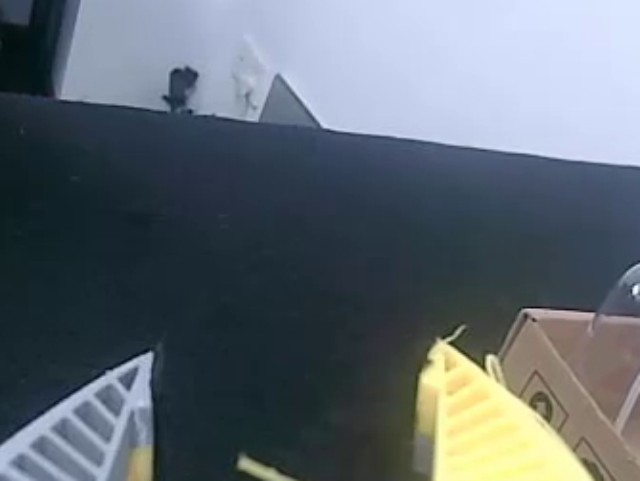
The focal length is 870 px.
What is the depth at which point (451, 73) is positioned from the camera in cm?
121.0

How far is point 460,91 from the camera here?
1.19 meters

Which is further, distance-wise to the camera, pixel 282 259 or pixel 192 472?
pixel 282 259

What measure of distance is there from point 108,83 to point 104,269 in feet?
6.05

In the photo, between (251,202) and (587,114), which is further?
(587,114)

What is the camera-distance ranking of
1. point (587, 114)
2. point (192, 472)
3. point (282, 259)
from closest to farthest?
1. point (192, 472)
2. point (282, 259)
3. point (587, 114)

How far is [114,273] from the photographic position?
364mm

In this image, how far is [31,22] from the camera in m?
1.99

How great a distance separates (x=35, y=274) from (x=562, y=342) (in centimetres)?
20.7

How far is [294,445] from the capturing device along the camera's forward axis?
0.32 m

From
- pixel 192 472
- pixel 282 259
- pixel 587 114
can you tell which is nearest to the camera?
pixel 192 472

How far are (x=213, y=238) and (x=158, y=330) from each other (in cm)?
8.0

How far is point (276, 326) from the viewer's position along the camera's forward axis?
0.37 m

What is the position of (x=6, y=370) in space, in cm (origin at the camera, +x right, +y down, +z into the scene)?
(-10.9, 4.5, 29.6)

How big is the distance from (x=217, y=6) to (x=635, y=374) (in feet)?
5.96

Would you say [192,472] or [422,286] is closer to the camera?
[192,472]

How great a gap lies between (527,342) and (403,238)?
5.88 inches

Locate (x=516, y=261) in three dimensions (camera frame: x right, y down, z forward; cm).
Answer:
(11.0, 1.2, 49.9)

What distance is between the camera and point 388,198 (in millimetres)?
512

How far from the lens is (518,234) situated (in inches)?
20.86

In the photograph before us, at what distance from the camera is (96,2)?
1989mm

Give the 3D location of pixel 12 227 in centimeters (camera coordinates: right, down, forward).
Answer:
(-13.2, -0.6, 36.7)

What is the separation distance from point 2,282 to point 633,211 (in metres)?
0.45
